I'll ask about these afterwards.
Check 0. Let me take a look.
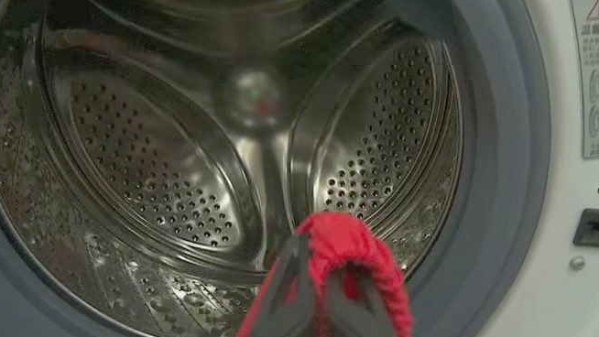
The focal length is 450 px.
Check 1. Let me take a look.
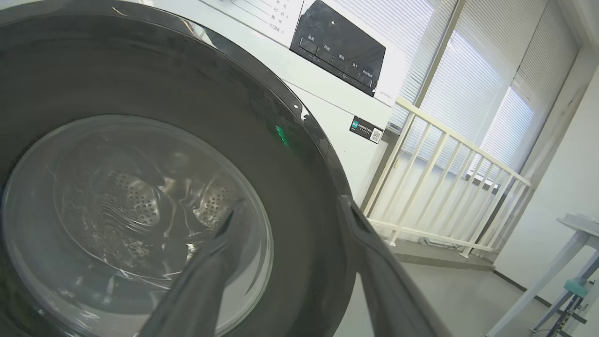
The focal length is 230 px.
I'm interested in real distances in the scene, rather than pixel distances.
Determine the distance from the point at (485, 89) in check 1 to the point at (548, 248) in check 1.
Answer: In the real scene, the point at (485, 89) in check 1 and the point at (548, 248) in check 1 are separated by 155.2 cm, point to point.
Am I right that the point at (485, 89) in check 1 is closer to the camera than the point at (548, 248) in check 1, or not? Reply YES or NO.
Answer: YES
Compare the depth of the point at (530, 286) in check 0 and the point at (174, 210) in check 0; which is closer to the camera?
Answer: Comparing the point at (530, 286) in check 0 with the point at (174, 210) in check 0, the nearer to the camera is the point at (530, 286) in check 0.
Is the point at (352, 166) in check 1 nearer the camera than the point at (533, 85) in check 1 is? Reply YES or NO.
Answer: YES
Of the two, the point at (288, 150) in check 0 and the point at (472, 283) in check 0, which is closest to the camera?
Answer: Of the point at (288, 150) in check 0 and the point at (472, 283) in check 0, the camera is closer to the point at (472, 283) in check 0.
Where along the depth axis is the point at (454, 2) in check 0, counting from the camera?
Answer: The estimated depth of the point at (454, 2) in check 0 from the camera is 18.8 cm.
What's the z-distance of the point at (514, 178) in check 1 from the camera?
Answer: The estimated depth of the point at (514, 178) in check 1 from the camera is 185.8 cm.
